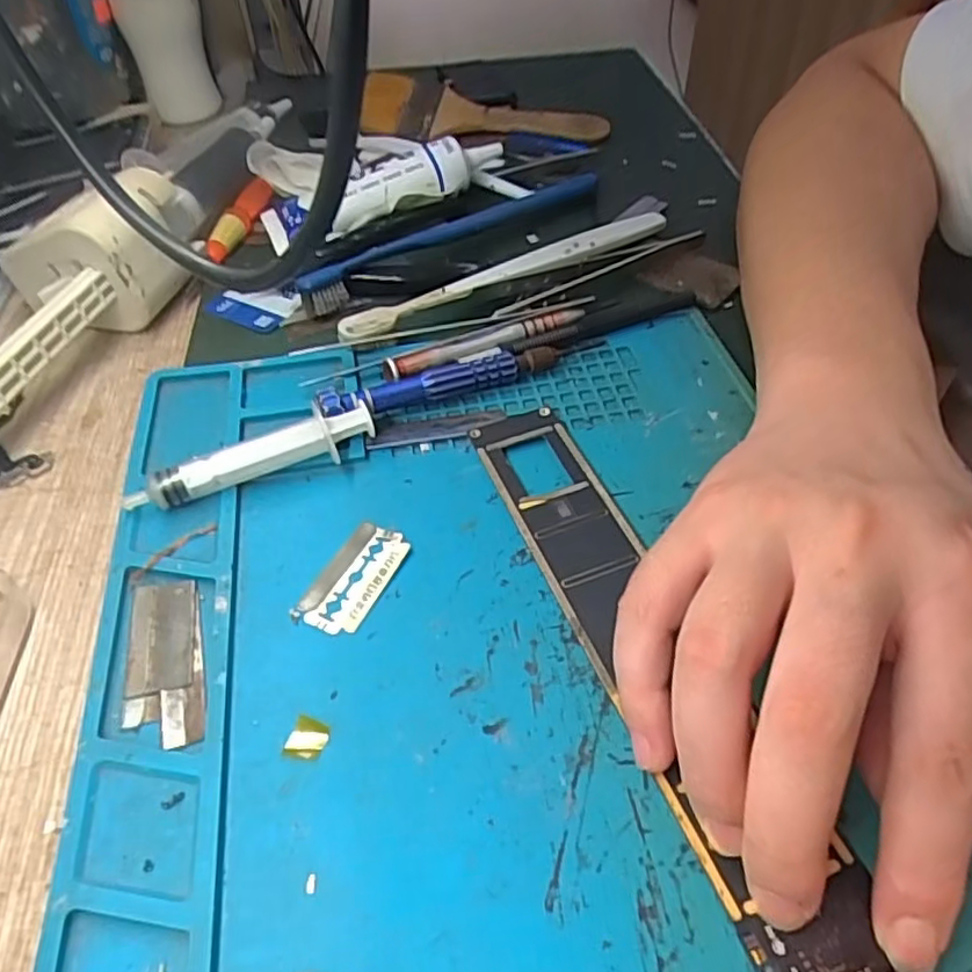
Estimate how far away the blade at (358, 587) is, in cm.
24.4
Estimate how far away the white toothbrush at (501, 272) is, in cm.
34.9
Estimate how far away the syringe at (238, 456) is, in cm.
26.9
